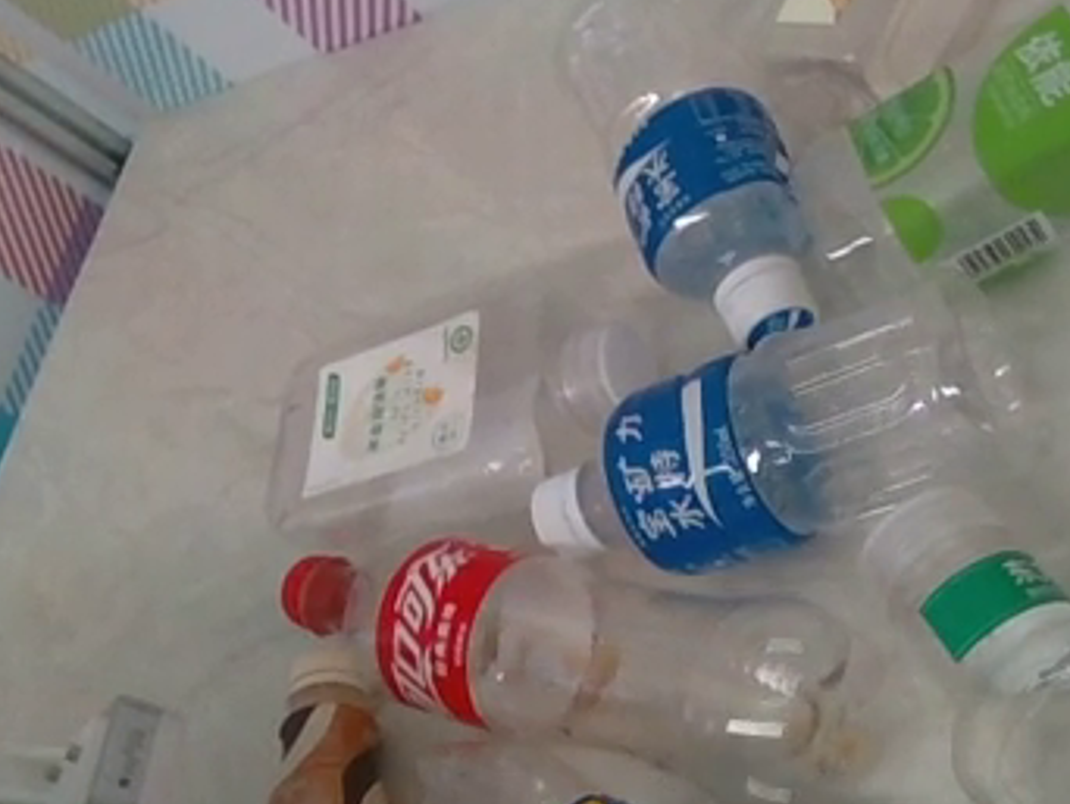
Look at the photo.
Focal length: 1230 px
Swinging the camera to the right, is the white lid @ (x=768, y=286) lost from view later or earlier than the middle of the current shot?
Later
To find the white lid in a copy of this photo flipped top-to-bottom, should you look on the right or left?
Right
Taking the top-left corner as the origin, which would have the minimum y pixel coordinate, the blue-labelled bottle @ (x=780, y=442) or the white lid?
The white lid
